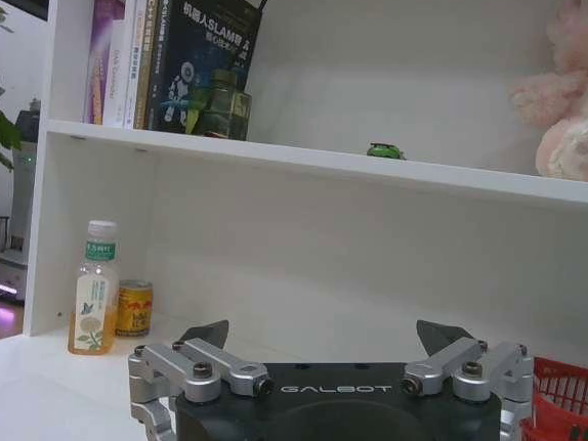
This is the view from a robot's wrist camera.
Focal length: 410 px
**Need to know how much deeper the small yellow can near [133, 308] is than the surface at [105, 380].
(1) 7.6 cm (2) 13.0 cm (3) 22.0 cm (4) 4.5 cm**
2

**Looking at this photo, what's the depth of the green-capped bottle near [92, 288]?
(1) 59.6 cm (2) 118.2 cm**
1

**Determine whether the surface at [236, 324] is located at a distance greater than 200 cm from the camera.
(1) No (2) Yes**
1

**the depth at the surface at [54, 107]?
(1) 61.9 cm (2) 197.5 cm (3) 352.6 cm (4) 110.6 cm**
1

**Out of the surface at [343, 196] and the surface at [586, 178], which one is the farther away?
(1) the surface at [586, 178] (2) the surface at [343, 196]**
2

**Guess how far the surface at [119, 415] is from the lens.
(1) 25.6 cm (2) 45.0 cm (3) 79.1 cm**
2

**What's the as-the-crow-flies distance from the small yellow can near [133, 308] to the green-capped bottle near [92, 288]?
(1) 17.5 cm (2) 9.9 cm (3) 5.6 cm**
2

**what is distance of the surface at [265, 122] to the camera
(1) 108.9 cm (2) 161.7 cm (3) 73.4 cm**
3

